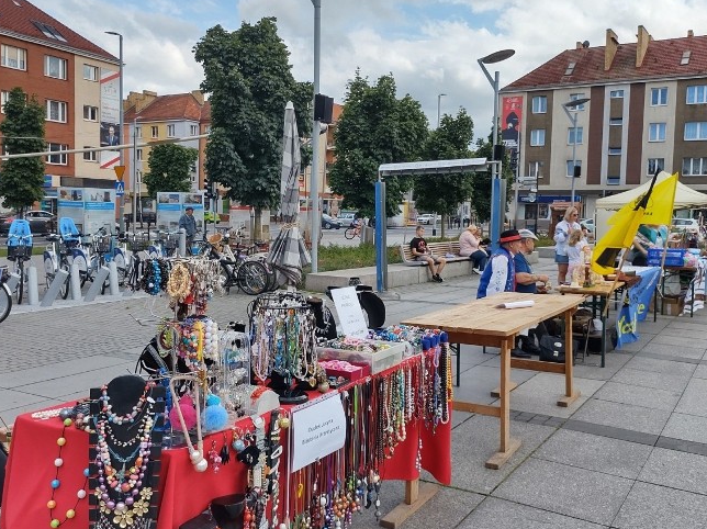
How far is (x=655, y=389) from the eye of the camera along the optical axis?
6.70 metres

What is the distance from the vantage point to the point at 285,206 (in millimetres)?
9758

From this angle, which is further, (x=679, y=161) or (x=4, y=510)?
(x=679, y=161)

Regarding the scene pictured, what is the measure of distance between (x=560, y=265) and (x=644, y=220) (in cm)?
571

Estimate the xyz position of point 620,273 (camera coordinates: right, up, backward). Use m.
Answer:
(3.39, -0.12, -8.90)

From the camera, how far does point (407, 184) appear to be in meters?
25.2

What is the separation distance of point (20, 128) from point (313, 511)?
32655 mm

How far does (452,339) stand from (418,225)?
47.6 ft

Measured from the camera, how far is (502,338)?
4.58m

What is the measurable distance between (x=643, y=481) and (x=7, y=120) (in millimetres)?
33617

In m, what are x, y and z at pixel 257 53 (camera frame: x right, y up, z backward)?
(-3.25, 7.14, -23.15)

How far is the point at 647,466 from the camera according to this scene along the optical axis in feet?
15.1

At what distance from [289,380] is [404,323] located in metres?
2.00

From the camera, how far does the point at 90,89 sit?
45656 mm

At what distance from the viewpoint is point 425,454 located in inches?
163

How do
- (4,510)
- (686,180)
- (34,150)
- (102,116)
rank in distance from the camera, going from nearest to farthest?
1. (4,510)
2. (102,116)
3. (34,150)
4. (686,180)

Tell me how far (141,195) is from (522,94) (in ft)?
107

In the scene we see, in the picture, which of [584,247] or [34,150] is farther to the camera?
[34,150]

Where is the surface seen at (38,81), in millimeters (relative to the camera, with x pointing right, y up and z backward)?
(-19572, 11373, -42220)

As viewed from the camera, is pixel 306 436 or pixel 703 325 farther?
pixel 703 325

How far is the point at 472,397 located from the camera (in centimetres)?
639

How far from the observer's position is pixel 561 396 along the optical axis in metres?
6.34

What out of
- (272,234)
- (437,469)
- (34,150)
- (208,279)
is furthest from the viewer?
(272,234)
